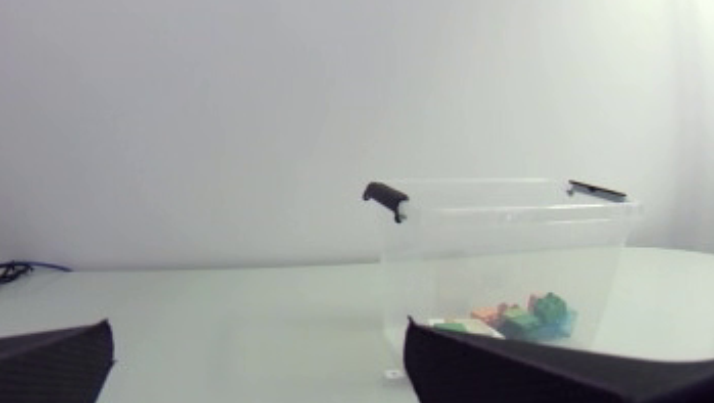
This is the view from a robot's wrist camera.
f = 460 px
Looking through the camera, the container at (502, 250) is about 0.41 m away.
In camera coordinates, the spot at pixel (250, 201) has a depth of 0.77 m.
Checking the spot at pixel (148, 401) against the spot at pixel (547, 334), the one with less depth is the spot at pixel (148, 401).
